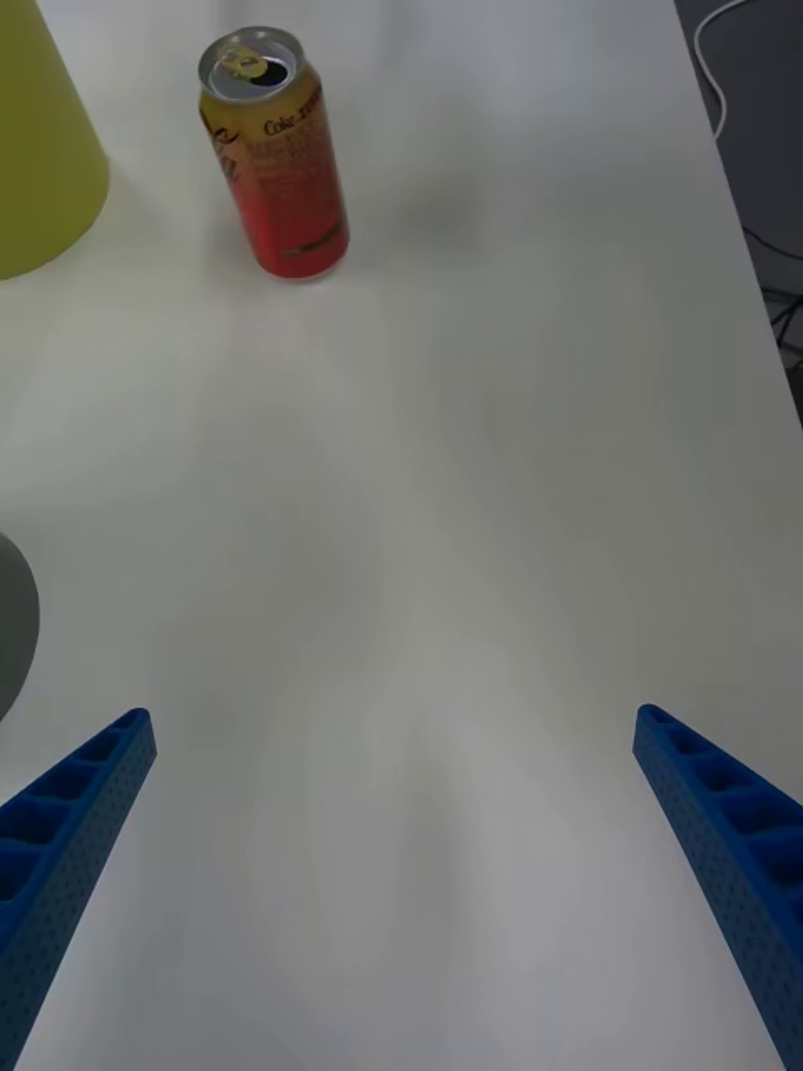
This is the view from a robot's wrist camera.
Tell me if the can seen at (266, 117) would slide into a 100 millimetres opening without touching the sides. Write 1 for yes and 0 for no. 1
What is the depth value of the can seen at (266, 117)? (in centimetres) 31 centimetres from the camera.
